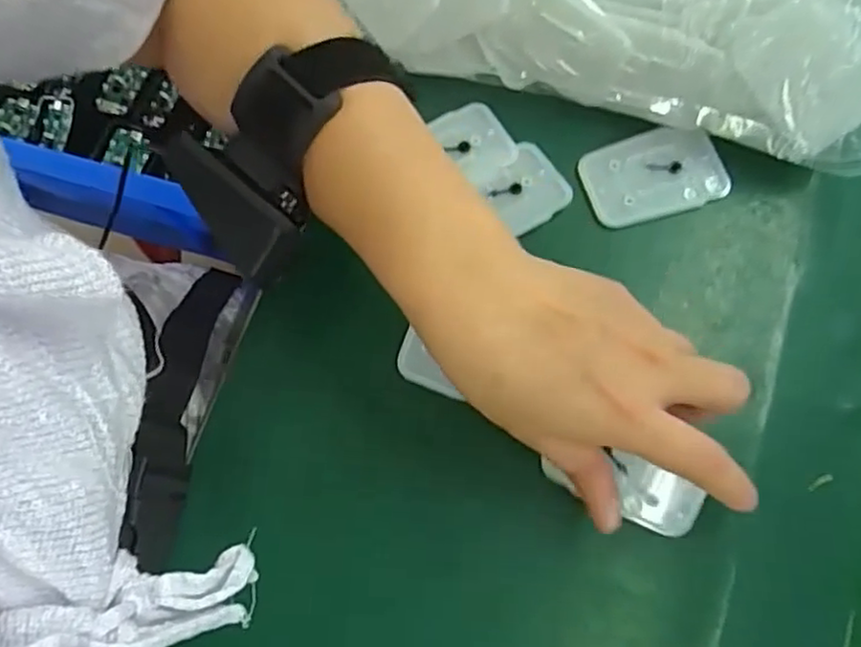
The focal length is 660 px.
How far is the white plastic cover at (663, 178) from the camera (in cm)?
32.7
